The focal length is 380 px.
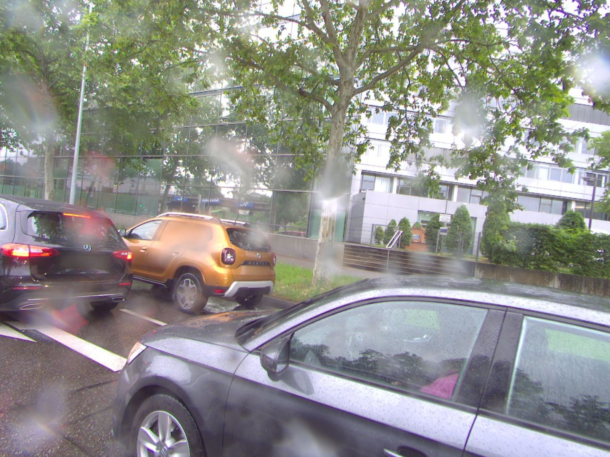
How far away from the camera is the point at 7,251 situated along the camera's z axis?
4.25 m

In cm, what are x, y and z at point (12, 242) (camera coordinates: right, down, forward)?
(-336, 16, 429)

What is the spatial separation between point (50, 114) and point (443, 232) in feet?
65.6

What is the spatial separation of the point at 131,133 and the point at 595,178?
2238cm

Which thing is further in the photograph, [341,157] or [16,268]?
[341,157]

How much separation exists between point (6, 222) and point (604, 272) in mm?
17986

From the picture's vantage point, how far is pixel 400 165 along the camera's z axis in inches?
484

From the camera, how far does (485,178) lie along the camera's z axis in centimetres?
880

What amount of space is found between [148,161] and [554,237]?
32136 millimetres

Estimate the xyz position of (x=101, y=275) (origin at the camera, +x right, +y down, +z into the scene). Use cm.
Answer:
(-271, 60, 499)

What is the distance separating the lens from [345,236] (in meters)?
19.4

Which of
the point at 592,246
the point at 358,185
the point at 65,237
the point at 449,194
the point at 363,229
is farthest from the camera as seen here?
the point at 449,194

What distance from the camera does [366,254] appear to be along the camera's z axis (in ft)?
64.2

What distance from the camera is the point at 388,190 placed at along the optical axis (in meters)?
45.7

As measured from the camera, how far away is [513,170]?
8.78 meters

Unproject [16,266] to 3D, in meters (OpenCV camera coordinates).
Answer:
(-3.28, 0.42, 4.24)

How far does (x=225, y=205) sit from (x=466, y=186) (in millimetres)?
33336

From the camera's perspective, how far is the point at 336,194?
9.91 meters

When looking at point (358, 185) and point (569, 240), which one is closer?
point (569, 240)

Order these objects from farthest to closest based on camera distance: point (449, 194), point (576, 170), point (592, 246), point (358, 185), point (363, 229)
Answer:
1. point (449, 194)
2. point (358, 185)
3. point (363, 229)
4. point (592, 246)
5. point (576, 170)

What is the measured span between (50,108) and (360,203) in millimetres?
29423

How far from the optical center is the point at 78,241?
15.8 feet

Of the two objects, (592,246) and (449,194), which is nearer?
(592,246)
